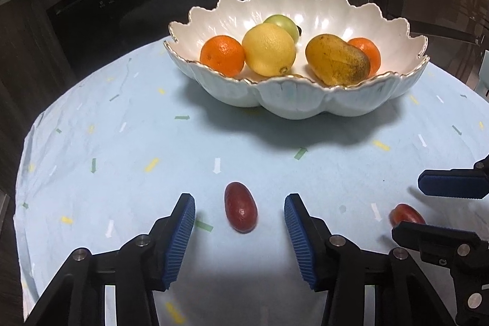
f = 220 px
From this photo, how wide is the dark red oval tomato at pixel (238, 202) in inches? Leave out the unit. 0.7
